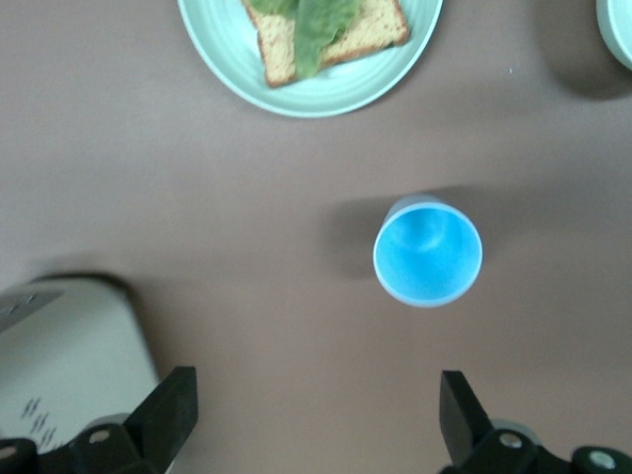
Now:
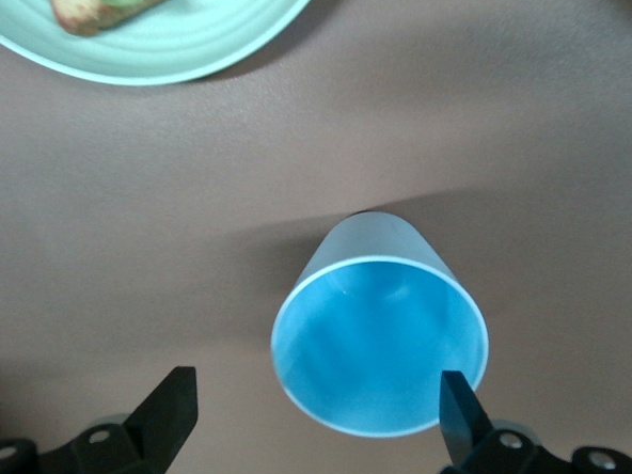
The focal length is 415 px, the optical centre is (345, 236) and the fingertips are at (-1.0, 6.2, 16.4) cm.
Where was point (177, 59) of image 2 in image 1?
[321, 103]
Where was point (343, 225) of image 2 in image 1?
[404, 199]
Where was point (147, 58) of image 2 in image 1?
[304, 101]
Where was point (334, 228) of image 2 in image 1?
[398, 201]
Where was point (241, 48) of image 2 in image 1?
[361, 100]
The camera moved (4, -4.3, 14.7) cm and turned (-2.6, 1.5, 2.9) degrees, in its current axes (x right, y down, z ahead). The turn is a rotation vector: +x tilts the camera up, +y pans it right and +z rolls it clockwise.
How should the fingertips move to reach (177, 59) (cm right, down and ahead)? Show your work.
In image 1: (321, 103)
Lens distortion: small
With the camera's turn undone = (321, 103) rotated by (2.6, -1.5, -2.9) degrees = (302, 83)
Disparity in x = 302 − 177 = 125 px
Pixels from centre = 302 − 345 = -43 px
Depth = (focal length × move right − pixels from centre × move ahead) ÷ disparity = (415 × 4 − (-43) × 14.7) ÷ 125 = (1660 − (-632.1)) ÷ 125 = 2292.1 ÷ 125 = 18.3 cm
Right of the camera = (x − centre x) × depth ÷ focal length = (177 − 345) × 18.3 ÷ 415 = -7.4 cm
Down from the camera = (y − centre y) × depth ÷ focal length = (59 − 236) × 18.3 ÷ 415 = -7.8 cm
Offset = (right, down, depth) − fingertips = (-7.4, -7.8, 18.3) − (-1.0, 6.2, 16.4) = (-6.4, -14.0, 1.9) cm
Would the fingertips close on that exact spot? no
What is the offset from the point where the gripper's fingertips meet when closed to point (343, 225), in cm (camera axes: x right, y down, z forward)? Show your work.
In image 1: (404, 199)
Lens distortion: small
With the camera's turn undone = (404, 199) rotated by (2.6, -1.5, -2.9) degrees = (391, 177)
Disparity in x = 391 − 343 = 48 px
Pixels from centre = 391 − 345 = 46 px
Depth = (focal length × move right − pixels from centre × move ahead) ÷ disparity = (415 × 4 − 46 × 14.7) ÷ 48 = (1660 − 676.2) ÷ 48 = 983.8 ÷ 48 = 20.5 cm
Right of the camera = (x − centre x) × depth ÷ focal length = (343 − 345) × 20.5 ÷ 415 = -0.1 cm
Down from the camera = (y − centre y) × depth ÷ focal length = (225 − 236) × 20.5 ÷ 415 = -0.5 cm
Offset = (right, down, depth) − fingertips = (-0.1, -0.5, 20.5) − (-1.0, 6.2, 16.4) = (0.9, -6.7, 4.1) cm
Would the fingertips close on that exact spot? no
